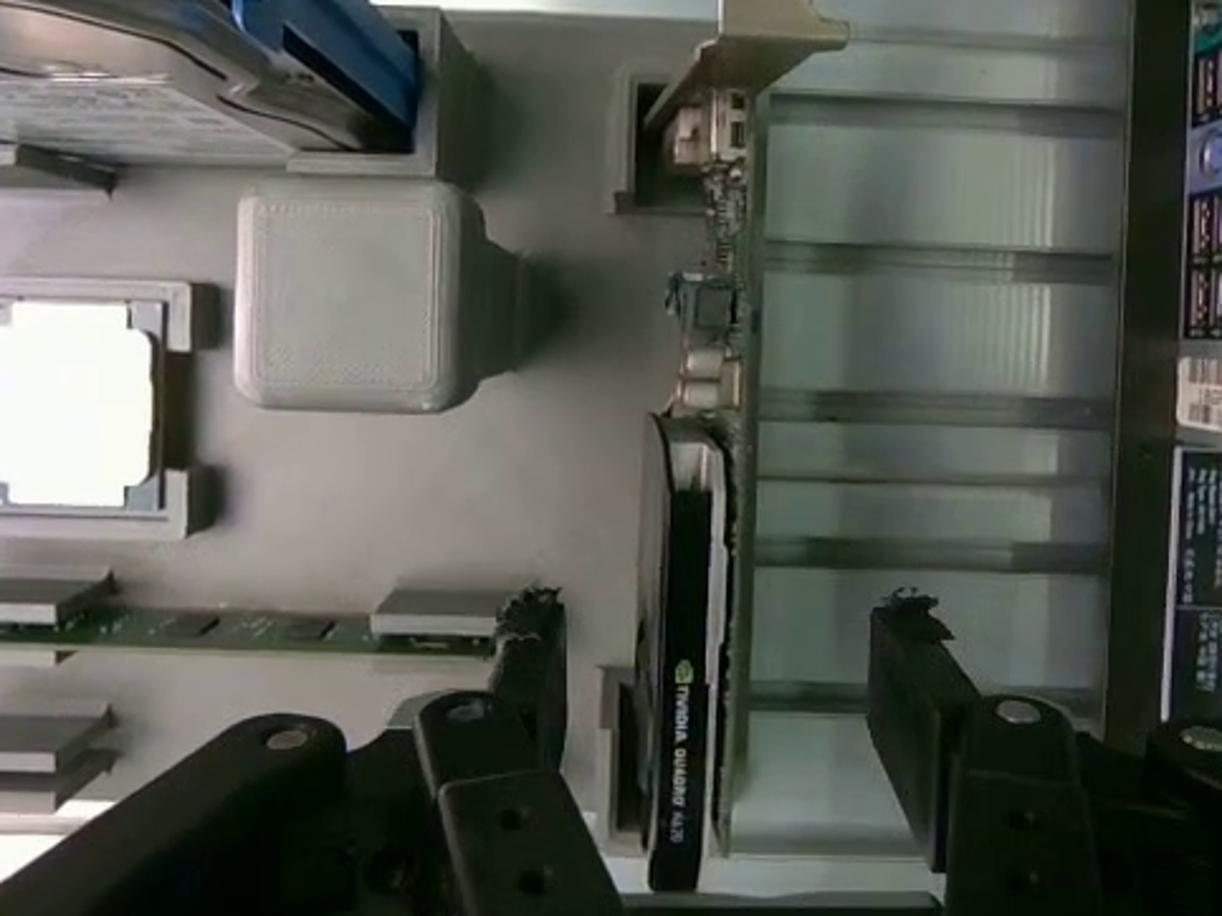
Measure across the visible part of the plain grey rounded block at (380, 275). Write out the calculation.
Actual size ≈ 2.8 cm
Edge pixels: (380, 180), (380, 411)
Size in pixels = 411 - 180 = 231 px
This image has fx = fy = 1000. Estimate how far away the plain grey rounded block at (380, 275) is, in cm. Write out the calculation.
Distance from the camera = focal length · actual size / size in pixels = 1000 · 2.8 / 231 = 12.1 cm
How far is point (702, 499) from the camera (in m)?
0.19
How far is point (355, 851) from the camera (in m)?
0.09
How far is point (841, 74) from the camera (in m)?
0.27
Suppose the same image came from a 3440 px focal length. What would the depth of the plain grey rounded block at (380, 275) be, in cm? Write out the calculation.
Distance from the camera = focal length · actual size / size in pixels = 3440 · 2.8 / 231 = 41.7 cm
